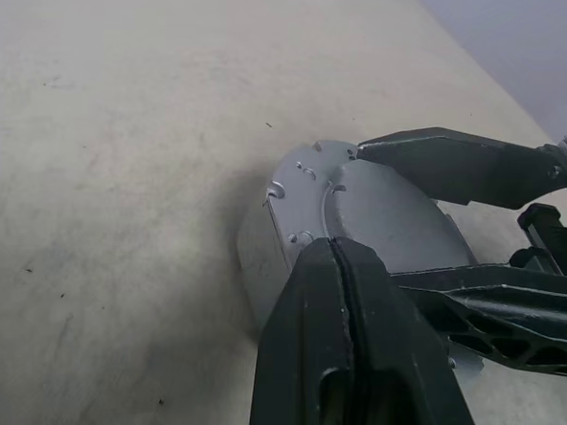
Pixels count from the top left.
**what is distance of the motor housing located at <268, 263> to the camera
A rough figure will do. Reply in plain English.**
From the lens, the motor housing located at <268, 263> is about 10 cm away.

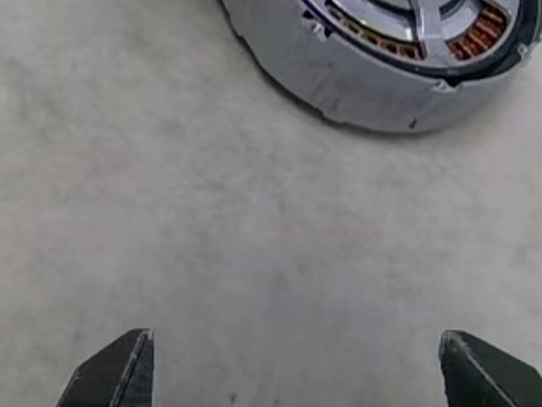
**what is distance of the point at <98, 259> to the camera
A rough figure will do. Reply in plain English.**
From the lens, the point at <98, 259> is about 14 cm away.

